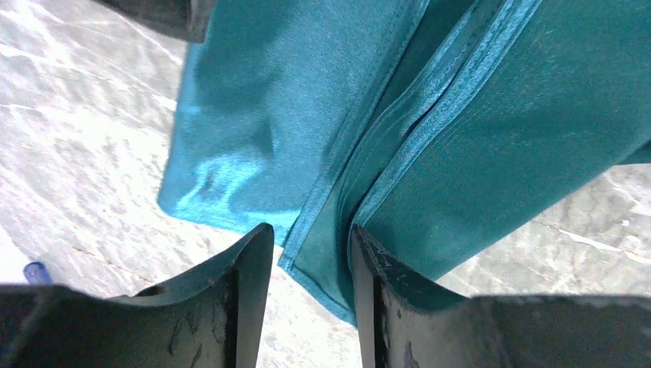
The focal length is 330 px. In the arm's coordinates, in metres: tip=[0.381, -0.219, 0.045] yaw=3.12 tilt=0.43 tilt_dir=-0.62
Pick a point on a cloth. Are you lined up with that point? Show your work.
Cloth: at (410, 118)
Going straight down, the gripper lands at: (329, 194)
Error right in the picture: about 0.032 m
Error up in the picture: about 0.047 m
Picture right, in the arm's axes = (cos(yaw), sin(yaw)) = (cos(3.12), sin(3.12)) = (-1.000, 0.022)
Picture up, in the arm's axes = (-sin(yaw), cos(yaw)) = (-0.022, -1.000)
Move = error right * picture right + error up * picture up = 0.032 * (-1.000, 0.022) + 0.047 * (-0.022, -1.000) = (-0.033, -0.046) m
New position = tip + move = (0.381, -0.219) + (-0.033, -0.046) = (0.348, -0.265) m
Distance to move = sqrt((-0.033)^2 + (-0.046)^2) = 0.057 m
Lined up (within 0.02 m)? 0.057 >= 0.02, so no
